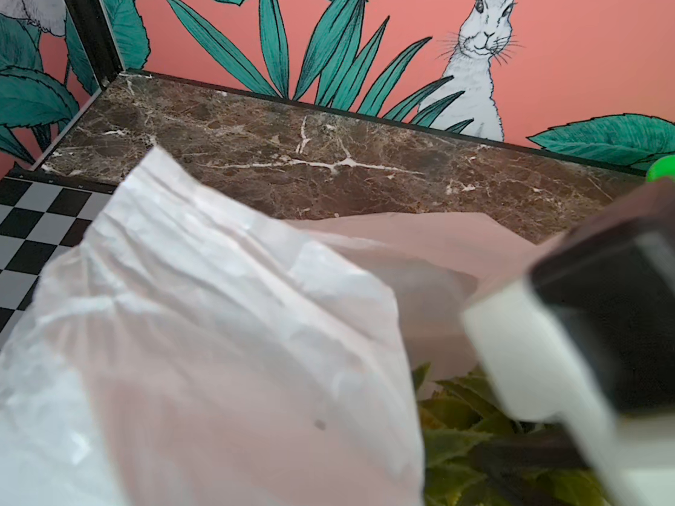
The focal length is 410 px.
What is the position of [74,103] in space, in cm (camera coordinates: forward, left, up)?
(58.3, 37.7, 20.4)

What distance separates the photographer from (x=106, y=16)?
0.56m

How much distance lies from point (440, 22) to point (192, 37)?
1.140ft

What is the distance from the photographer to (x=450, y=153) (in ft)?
1.83

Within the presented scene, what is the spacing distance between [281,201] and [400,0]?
0.916 ft

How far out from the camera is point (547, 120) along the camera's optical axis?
572 mm

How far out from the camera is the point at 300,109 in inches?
22.78

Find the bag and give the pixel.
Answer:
(196, 351)

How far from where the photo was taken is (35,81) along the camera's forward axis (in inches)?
20.04

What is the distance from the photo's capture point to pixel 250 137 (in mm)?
539

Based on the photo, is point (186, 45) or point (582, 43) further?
point (186, 45)

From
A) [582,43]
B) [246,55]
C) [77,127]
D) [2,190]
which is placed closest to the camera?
[2,190]

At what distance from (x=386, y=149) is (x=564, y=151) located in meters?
0.29

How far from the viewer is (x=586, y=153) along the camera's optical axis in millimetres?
604

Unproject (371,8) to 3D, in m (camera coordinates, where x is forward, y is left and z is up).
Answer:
(0.489, -0.044, 0.294)

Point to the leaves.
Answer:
(471,451)

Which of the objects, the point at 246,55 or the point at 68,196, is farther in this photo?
the point at 246,55

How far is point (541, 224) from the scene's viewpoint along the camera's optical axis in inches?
19.83

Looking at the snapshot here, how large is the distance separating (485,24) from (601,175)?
269 millimetres
